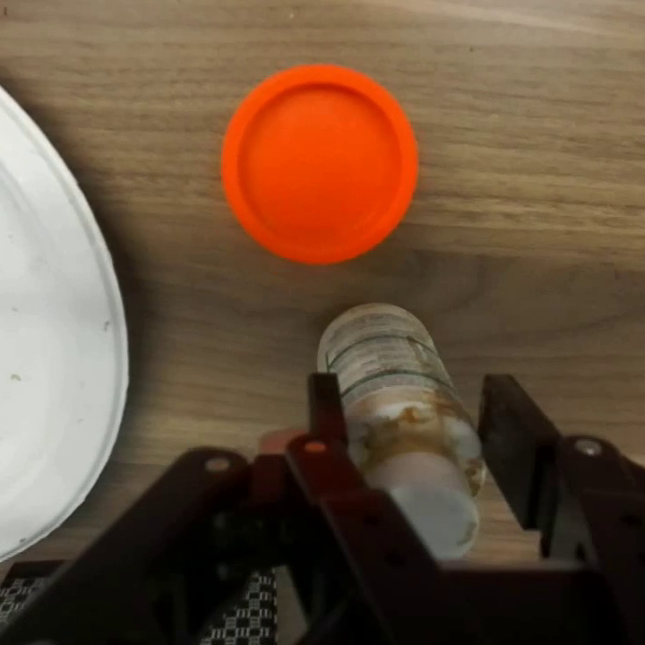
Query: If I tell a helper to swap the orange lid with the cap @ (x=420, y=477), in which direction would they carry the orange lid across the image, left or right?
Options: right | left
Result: right
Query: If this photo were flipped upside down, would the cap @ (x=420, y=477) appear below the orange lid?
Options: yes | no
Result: no
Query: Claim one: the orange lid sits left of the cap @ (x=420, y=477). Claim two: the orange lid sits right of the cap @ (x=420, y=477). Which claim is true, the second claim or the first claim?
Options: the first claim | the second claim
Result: the first claim
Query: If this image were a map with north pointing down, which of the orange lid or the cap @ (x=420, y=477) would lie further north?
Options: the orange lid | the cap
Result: the cap
